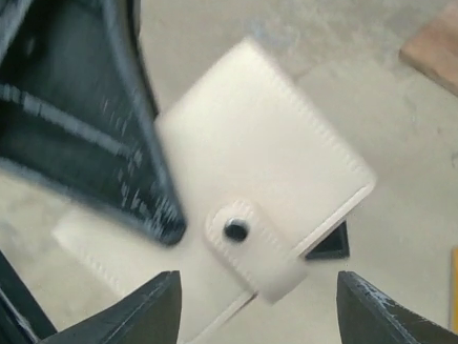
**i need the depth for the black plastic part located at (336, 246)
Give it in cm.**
39.3 cm

